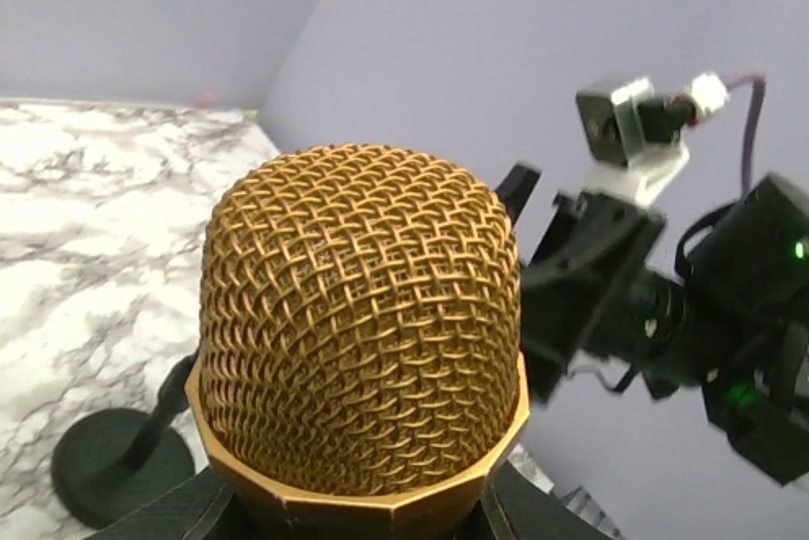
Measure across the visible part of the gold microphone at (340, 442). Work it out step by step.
Physical size: about 4.2 cm
Edge pixels: (203, 442), (514, 442)
Size in pixels = 514 - 203 = 311 px
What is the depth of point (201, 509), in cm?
9.1
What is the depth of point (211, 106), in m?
0.920
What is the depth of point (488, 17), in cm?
77.2
